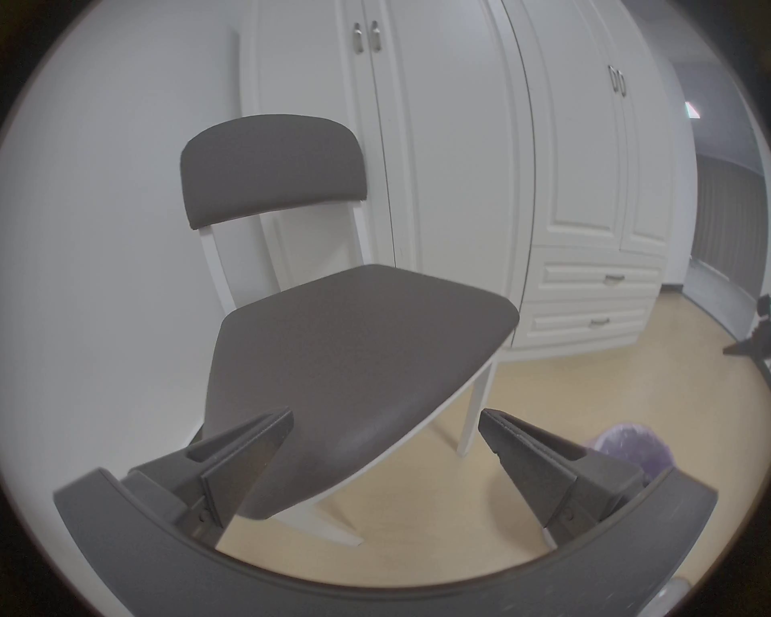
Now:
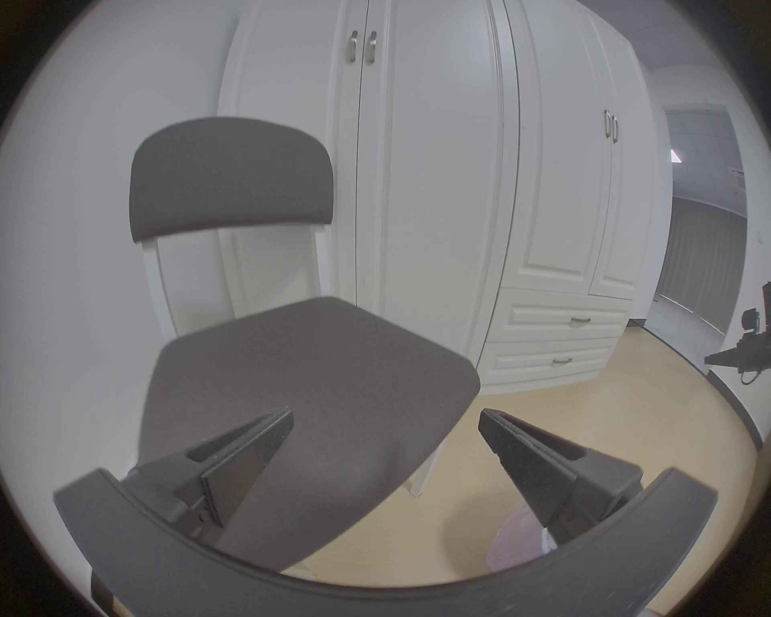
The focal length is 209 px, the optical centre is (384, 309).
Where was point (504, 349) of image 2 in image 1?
[541, 309]
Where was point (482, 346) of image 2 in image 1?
[519, 307]
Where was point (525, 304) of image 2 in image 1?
[557, 262]
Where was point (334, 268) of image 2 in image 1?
[372, 240]
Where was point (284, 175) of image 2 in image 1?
[320, 158]
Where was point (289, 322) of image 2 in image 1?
[340, 284]
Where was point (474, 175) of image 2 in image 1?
[493, 140]
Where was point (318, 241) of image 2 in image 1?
[356, 216]
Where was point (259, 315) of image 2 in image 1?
[311, 283]
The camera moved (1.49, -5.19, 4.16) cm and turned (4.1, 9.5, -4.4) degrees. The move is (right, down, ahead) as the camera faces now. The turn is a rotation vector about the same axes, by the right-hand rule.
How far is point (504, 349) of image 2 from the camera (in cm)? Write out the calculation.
In image 1: (541, 309)
Lens distortion: too large to triangulate
Estimated depth ~ 63.5 cm
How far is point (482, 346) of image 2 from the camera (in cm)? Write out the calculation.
In image 1: (519, 307)
Lens distortion: too large to triangulate
Estimated depth ~ 62.9 cm
